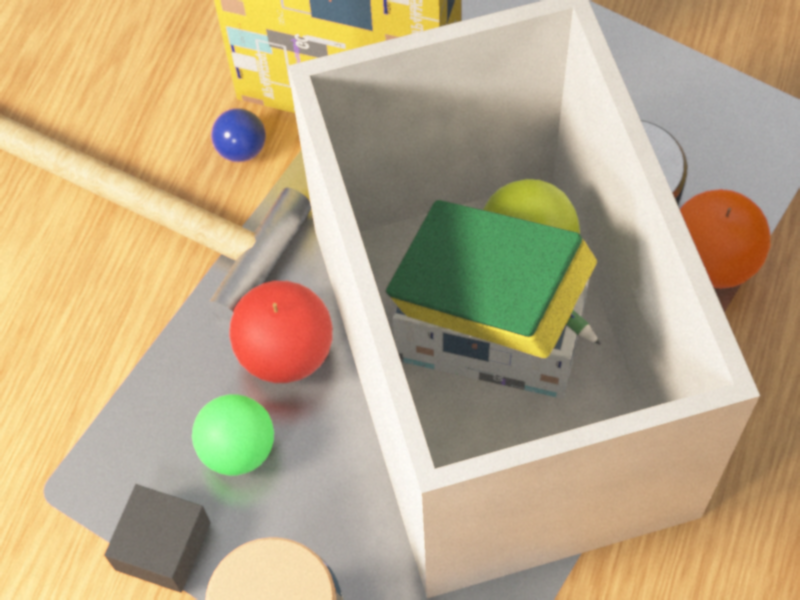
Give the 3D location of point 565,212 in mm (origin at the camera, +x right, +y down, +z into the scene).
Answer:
(111, -58, 990)

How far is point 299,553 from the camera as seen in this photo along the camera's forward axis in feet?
2.988

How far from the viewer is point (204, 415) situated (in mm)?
1028

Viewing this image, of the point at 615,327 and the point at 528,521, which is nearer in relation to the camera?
the point at 528,521

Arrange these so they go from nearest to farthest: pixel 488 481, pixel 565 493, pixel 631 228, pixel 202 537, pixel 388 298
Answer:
pixel 488 481, pixel 565 493, pixel 631 228, pixel 202 537, pixel 388 298

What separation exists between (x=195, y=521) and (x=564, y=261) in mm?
314

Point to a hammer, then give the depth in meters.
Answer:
(172,211), 1.131 meters

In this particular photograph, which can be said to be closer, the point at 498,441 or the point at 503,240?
the point at 503,240

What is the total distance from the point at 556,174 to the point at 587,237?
0.228 feet

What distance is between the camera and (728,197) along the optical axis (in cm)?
107.6

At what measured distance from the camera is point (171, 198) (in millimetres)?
1138

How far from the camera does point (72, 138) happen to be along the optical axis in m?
1.194

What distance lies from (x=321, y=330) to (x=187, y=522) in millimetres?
163

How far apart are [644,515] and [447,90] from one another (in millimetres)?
315

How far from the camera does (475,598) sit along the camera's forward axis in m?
1.016

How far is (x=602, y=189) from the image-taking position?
1.016 meters

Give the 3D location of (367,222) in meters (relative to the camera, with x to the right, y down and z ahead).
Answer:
(-0.025, -0.059, 1.134)

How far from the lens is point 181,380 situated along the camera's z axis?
1.095 m
